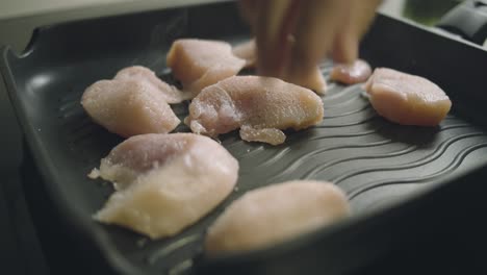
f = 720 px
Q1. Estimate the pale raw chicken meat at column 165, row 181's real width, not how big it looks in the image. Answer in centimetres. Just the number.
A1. 6

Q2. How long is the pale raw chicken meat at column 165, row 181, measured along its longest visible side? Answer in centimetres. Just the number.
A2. 9

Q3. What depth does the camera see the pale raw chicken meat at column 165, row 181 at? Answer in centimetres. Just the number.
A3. 40

